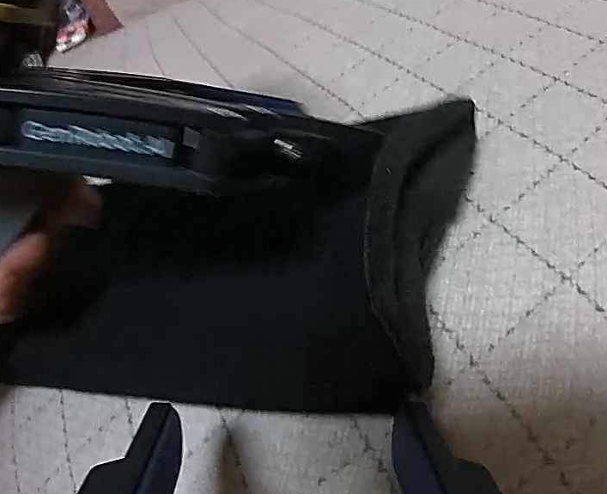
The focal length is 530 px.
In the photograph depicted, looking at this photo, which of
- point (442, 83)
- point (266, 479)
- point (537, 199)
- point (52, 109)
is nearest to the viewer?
point (52, 109)

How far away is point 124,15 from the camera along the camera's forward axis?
0.740 m

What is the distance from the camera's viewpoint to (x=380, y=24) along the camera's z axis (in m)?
0.323

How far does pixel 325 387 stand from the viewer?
0.160 metres

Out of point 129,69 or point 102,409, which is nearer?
point 102,409

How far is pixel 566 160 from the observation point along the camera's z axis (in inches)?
7.34

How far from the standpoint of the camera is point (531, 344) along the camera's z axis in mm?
146

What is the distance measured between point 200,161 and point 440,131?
94 mm

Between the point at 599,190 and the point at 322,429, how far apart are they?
0.127 m

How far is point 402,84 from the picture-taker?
26.5cm

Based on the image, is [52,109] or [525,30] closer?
[52,109]

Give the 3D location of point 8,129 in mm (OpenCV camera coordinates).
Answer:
(-74, -31, 118)

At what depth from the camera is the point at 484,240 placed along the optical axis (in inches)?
7.06

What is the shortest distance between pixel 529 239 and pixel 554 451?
0.245 ft

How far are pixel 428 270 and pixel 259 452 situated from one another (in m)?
0.083

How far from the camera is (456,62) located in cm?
25.9

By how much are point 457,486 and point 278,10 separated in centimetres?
41.4

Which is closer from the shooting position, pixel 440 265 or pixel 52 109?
pixel 52 109

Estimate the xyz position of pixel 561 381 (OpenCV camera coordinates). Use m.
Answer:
(0.073, 0.036, 0.134)

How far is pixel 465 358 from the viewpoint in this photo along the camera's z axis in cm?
15.3

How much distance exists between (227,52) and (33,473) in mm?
332

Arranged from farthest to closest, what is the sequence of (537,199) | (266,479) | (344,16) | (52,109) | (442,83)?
(344,16) → (442,83) → (537,199) → (266,479) → (52,109)

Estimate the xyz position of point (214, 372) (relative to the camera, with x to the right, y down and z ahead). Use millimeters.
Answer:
(-31, 44, 182)
